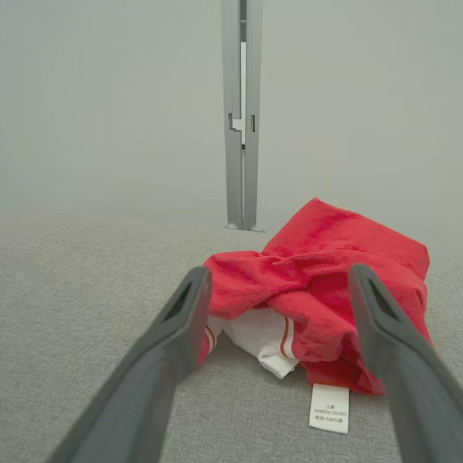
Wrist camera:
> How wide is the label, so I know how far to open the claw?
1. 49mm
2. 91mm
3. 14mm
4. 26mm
4.
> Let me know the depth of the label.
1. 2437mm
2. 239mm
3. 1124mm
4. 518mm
2.
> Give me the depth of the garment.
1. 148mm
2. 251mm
2.
